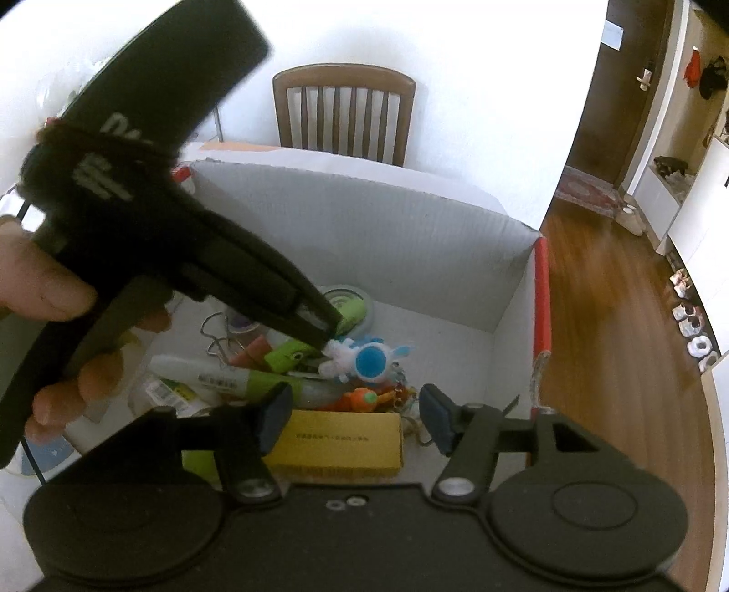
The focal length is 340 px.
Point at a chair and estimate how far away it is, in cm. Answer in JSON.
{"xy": [344, 114], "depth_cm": 100.7}
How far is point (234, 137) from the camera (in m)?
1.19
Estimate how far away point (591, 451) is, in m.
0.06
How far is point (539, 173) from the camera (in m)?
0.97
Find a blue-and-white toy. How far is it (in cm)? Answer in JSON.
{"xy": [365, 360], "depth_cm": 19.7}
